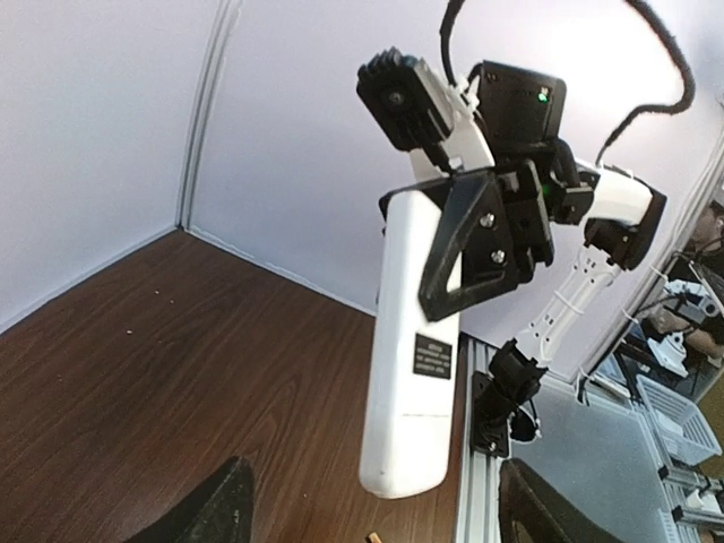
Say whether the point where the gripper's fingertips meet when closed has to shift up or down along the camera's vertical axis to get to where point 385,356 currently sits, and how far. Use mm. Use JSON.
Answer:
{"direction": "up", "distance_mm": 24}

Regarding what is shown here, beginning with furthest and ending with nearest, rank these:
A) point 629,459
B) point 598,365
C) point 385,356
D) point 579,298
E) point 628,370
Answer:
point 628,370
point 598,365
point 629,459
point 579,298
point 385,356

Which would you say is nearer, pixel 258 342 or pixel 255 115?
pixel 258 342

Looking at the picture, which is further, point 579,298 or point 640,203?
point 579,298

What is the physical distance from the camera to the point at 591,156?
0.599 m

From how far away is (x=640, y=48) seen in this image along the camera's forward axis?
1.590ft

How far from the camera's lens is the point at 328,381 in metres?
0.578

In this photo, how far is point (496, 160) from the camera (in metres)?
0.251

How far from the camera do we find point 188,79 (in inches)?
25.42

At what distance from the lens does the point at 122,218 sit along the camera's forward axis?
25.16 inches

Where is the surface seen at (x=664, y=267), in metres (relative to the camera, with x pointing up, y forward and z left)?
(0.031, 0.619, -0.595)

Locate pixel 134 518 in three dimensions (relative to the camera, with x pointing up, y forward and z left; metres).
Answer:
(-0.247, 0.293, 0.249)

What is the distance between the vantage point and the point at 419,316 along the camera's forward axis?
15.4 centimetres

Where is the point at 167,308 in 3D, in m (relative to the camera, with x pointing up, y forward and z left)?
(-0.043, 0.578, 0.343)

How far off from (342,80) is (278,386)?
551 mm

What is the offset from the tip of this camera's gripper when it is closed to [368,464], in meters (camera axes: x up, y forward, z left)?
(-0.016, 0.040, 0.003)

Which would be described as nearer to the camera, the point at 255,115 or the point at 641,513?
the point at 641,513

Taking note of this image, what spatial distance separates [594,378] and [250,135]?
3.234 ft

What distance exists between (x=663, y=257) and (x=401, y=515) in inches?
26.95

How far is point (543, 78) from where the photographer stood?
0.214 meters

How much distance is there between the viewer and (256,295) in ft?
2.280

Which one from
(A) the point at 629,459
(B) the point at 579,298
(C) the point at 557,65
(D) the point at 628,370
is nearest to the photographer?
(B) the point at 579,298

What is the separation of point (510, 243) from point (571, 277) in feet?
1.241

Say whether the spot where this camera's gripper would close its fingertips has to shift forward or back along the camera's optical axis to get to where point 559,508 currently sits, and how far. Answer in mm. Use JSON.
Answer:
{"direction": "back", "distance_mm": 29}

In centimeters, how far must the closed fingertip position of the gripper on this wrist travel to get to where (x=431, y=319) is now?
7.9

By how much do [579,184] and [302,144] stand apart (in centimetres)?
57.5

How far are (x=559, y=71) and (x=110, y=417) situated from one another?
870mm
